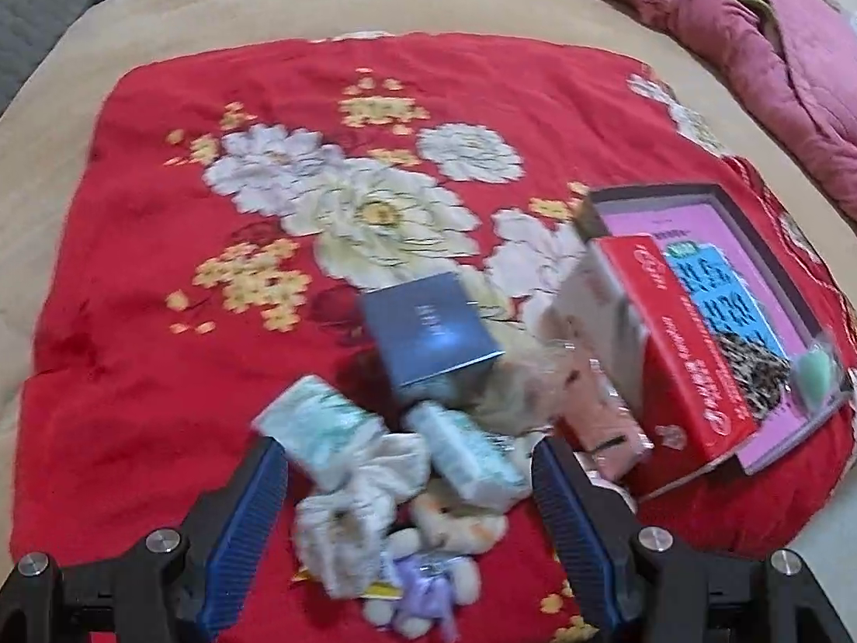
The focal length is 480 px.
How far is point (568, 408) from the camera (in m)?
0.33
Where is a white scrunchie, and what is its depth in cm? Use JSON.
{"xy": [356, 509], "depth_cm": 21.0}
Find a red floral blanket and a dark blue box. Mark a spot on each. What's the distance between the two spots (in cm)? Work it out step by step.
Red floral blanket: at (232, 322), depth ≈ 35.3 cm
Dark blue box: at (430, 334), depth ≈ 30.3 cm
Offset in the image plane ≈ 15.2 cm
Depth offset = 35.3 - 30.3 = 5.0 cm
Total distance = √(offset in the image plane² + depth offset²) = √(15.2² + 5.0²) = 16.0 cm
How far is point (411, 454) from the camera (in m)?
0.23
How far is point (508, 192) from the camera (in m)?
0.47
